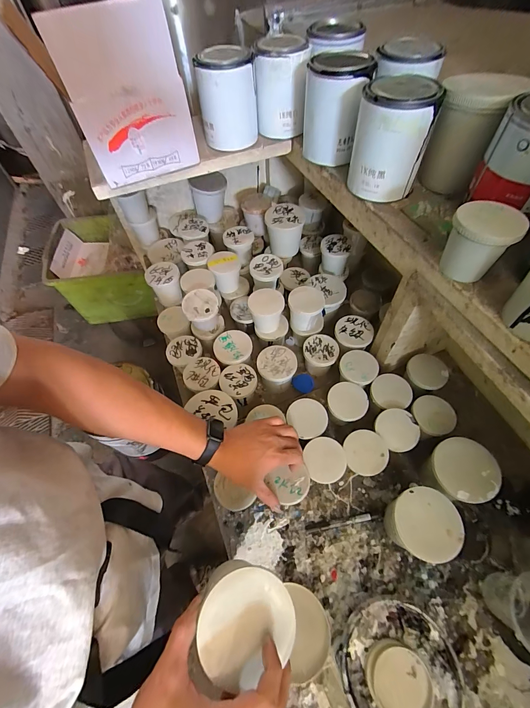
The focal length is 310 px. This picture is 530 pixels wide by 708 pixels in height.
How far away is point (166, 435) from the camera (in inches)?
15.82

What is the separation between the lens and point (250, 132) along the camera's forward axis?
1.966 feet

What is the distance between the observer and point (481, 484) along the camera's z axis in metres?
0.46

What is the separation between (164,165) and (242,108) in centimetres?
17.6

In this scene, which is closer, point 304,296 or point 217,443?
point 217,443

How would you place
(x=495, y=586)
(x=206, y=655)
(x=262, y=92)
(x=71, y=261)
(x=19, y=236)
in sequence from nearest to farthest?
(x=206, y=655) < (x=495, y=586) < (x=262, y=92) < (x=71, y=261) < (x=19, y=236)

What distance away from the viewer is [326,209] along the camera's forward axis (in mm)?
822

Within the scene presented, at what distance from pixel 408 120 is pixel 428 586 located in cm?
67.2

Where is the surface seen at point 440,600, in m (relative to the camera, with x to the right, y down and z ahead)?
(0.266, 0.373, 0.465)

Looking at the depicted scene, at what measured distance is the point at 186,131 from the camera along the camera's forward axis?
1.715 feet

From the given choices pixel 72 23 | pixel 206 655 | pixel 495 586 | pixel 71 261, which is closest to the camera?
pixel 206 655

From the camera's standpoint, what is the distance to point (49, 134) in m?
0.98

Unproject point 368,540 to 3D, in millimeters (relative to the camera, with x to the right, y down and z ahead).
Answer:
(172, 310, 510)

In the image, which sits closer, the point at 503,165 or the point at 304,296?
the point at 503,165

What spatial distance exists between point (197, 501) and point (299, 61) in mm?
1179

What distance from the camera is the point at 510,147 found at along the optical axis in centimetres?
36.6

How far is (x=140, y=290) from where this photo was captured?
1.17 metres

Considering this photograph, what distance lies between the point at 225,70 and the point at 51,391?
556mm

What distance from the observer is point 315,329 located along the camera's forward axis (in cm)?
65.0

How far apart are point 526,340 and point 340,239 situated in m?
0.46

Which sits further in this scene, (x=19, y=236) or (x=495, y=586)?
(x=19, y=236)

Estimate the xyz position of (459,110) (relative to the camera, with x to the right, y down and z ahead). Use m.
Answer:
(0.260, -0.325, 0.409)

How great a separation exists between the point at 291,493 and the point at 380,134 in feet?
1.77
